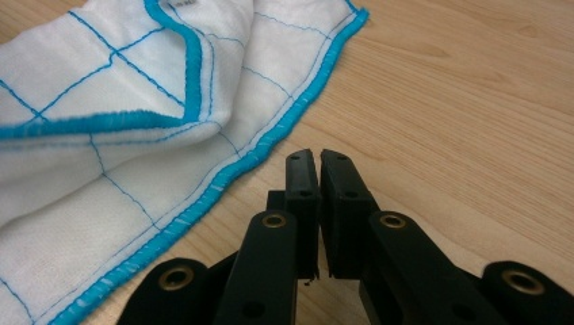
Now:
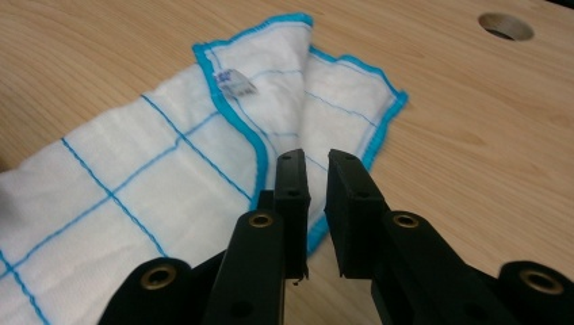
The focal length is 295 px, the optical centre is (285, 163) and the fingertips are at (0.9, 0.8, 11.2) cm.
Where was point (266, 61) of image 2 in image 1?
out of view
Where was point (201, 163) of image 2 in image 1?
[137, 78]
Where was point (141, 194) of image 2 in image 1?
[71, 111]
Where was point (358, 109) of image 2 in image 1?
[313, 24]
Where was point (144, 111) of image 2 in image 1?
[71, 27]
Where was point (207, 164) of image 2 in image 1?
[144, 79]
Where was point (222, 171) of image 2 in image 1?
[160, 85]
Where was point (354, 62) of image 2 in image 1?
out of view
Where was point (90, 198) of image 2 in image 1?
[13, 117]
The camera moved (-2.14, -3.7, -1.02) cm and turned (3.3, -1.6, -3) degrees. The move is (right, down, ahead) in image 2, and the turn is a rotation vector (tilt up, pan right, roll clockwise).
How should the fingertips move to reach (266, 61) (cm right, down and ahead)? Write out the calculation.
Same point in image 1: out of view, so can't triangulate
Depth by eye ~ 18.8 cm
Right of the camera = (x - centre x) * depth / focal length = (266 - 285) * 18.8 / 295 = -1.2 cm
Down from the camera = (y - centre y) * depth / focal length = (61 - 163) * 18.8 / 295 = -6.5 cm
From the fingertips = (right, down, depth) - fingertips = (-1.2, -6.5, 18.8) - (0.9, 0.8, 11.2) = (-2.1, -7.3, 7.6) cm
If I closed now, would that point be between the fingertips? no
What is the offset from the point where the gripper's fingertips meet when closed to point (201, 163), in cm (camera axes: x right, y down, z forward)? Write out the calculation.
Same point in image 1: (137, 78)
Lens distortion: small
Corrected for the turn = (137, 78) rotated by (-3.3, 1.6, 3) degrees = (153, 90)
Parallax in y = 90 - 163 = -73 px
Pixels from centre = 90 - 163 = -73 px
Depth = (focal length * move down - pixels from centre * move ahead) / parallax = (295 * (-3.7) - (-73) * (-1.02)) / (-73) = (-1091.5 - 74.46) / (-73) = -1165.96 / (-73) = 16.0 cm
Right of the camera = (x - centre x) * depth / focal length = (201 - 285) * 16.0 / 295 = -4.6 cm
Down from the camera = (y - centre y) * depth / focal length = (163 - 163) * 16.0 / 295 = 0.0 cm
From the fingertips = (right, down, depth) - fingertips = (-4.6, 0.0, 16.0) - (0.9, 0.8, 11.2) = (-5.5, -0.8, 4.8) cm
If I closed now, would that point be between the fingertips? no
